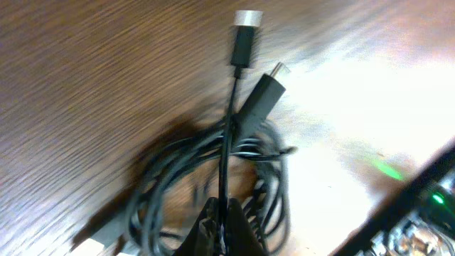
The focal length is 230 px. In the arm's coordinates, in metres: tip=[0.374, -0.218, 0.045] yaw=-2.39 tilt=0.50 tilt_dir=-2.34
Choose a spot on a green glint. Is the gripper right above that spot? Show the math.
Green glint: at (381, 166)
Spot straight below the gripper: (186, 154)
Error right in the image ~ 0.267 m
Error up in the image ~ -0.100 m
Image right, in the arm's axes = (cos(yaw), sin(yaw)) = (cos(-2.39), sin(-2.39)) = (-0.731, -0.683)
Image up, in the arm's axes = (-sin(yaw), cos(yaw)) = (0.683, -0.731)
Move = error right * image right + error up * image up = 0.267 * (-0.731, -0.683) + (-0.100) * (0.683, -0.731) = (-0.263, -0.109) m
Goal = tip + move = (0.374, -0.218) + (-0.263, -0.109) = (0.111, -0.327) m
Distance to move = sqrt((-0.263)**2 + (-0.109)**2) = 0.285 m
Lined up (within 0.02 m)? 0.285 >= 0.02, so no
